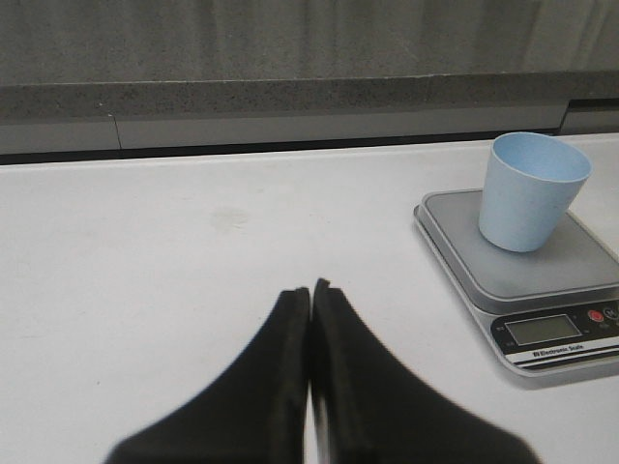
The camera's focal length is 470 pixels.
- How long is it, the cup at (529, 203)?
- The true length of the cup at (529, 203), not its pixel size, is 10.1 cm.
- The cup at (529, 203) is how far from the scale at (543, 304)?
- The scale at (543, 304) and the cup at (529, 203) sit about 8.3 cm from each other.
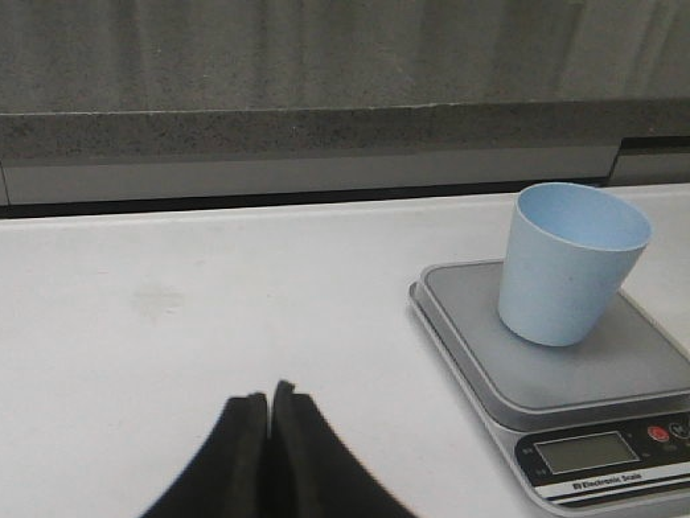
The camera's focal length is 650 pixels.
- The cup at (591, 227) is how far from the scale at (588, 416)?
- The scale at (588, 416) and the cup at (591, 227) sit about 11.6 cm from each other.
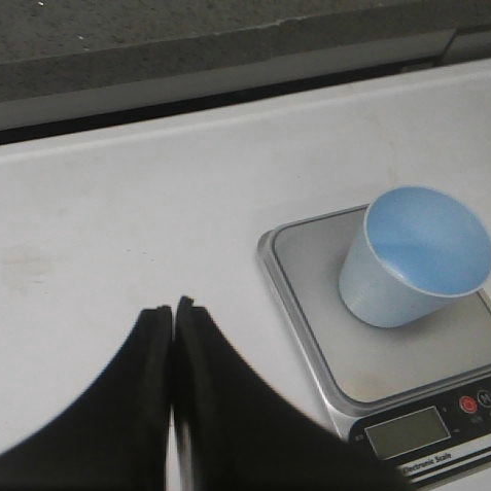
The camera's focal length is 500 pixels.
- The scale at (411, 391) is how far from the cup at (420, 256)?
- The cup at (420, 256) and the scale at (411, 391) sit about 8.9 cm from each other.
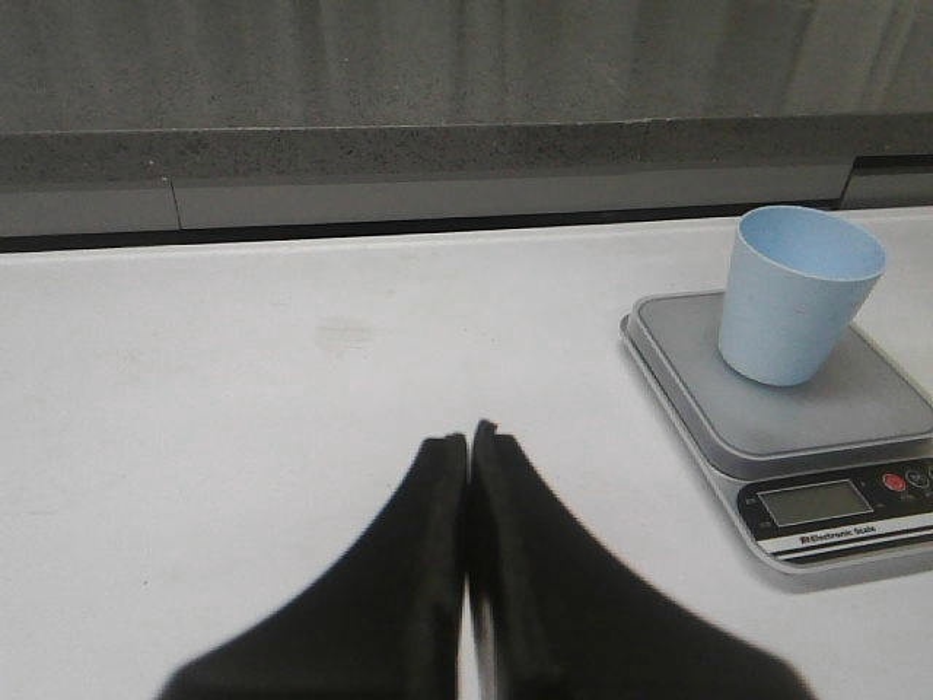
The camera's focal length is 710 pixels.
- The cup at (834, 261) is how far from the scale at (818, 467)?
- The scale at (818, 467) and the cup at (834, 261) sit about 11.4 cm from each other.
